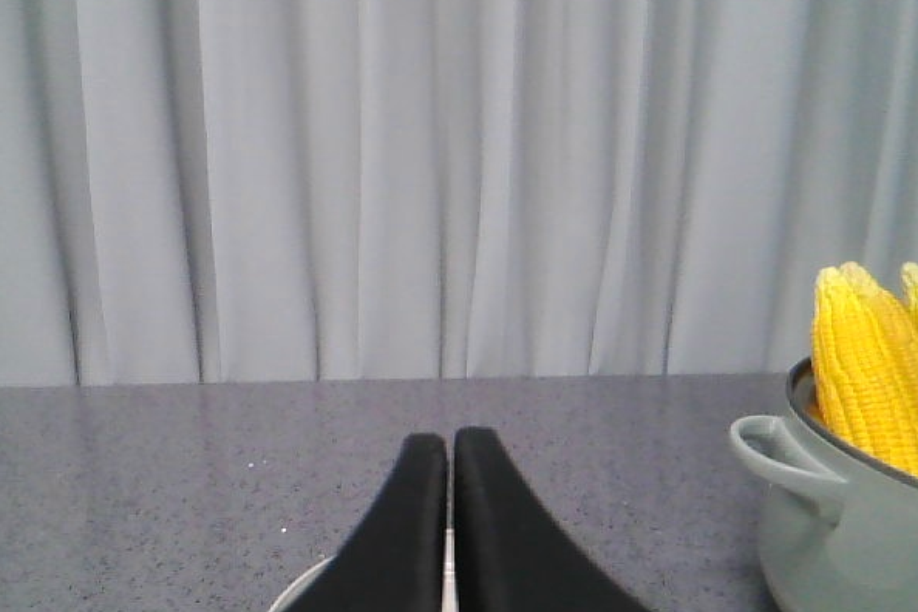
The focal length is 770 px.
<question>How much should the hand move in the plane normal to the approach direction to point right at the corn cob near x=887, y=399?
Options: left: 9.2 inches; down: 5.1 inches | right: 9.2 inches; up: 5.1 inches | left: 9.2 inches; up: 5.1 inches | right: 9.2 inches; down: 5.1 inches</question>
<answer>right: 9.2 inches; down: 5.1 inches</answer>
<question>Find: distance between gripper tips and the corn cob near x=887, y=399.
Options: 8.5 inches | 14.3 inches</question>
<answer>14.3 inches</answer>
